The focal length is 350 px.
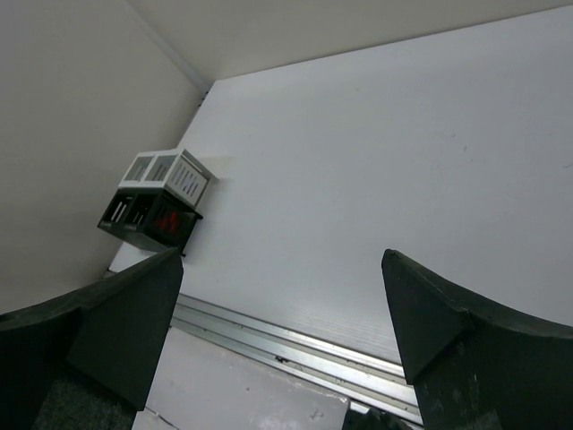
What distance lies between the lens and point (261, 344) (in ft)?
1.990

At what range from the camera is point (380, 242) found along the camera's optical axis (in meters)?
0.588

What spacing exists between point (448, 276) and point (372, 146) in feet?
1.003

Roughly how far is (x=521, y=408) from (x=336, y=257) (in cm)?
55.6

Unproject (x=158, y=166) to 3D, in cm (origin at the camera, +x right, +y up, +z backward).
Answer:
(-32.9, 11.2, -84.6)

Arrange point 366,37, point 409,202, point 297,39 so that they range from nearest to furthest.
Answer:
point 409,202 < point 366,37 < point 297,39

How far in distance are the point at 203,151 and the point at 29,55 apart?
0.457 m

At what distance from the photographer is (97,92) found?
3.126 feet

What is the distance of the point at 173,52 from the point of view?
1.127 metres

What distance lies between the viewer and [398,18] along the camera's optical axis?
30.77 inches

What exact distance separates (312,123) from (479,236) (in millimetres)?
463

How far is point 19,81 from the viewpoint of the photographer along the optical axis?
81.5 cm

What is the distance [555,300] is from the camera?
1.414 feet

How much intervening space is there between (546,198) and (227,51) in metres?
0.919

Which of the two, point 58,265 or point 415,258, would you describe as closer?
point 415,258

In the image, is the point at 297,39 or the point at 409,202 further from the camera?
the point at 297,39

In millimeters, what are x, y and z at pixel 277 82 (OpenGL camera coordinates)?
(-47, 368, -996)

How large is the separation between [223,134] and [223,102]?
0.504ft

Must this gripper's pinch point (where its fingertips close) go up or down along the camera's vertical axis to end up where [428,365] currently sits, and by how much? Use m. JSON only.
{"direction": "down", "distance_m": 0.024}

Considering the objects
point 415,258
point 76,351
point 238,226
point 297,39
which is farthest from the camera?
point 297,39

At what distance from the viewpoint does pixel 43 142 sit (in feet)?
2.809

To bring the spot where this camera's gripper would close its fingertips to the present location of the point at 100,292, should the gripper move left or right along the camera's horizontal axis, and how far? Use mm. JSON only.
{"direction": "left", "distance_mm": 47}

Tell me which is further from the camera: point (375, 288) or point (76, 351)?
point (375, 288)

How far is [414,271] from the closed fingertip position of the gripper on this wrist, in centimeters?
5.8

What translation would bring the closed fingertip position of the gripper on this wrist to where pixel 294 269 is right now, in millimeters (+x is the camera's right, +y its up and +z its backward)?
(5, -85, -498)

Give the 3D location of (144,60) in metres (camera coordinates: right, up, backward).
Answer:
(-0.454, 0.461, -1.056)

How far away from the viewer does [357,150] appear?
71.8 cm
